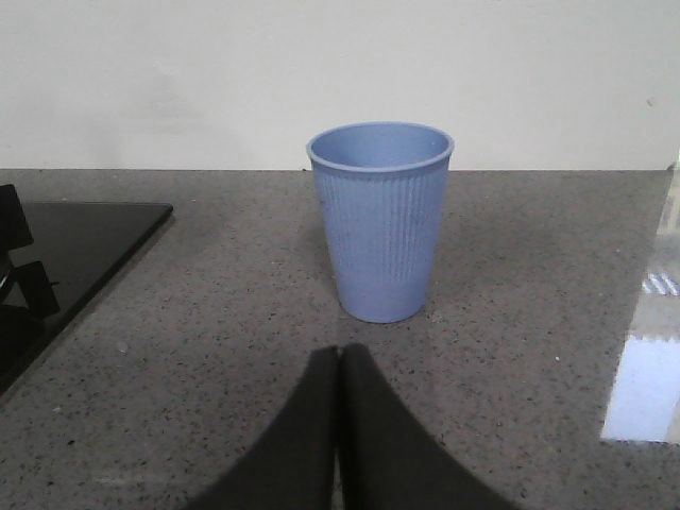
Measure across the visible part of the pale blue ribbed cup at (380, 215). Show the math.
Real size ≈ 12.5 cm
Edges: (380, 122), (380, 322)
Apparent size = 322 − 122 = 200 px
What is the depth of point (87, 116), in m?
0.556
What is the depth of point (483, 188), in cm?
48.9
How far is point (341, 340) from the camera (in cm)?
31.0
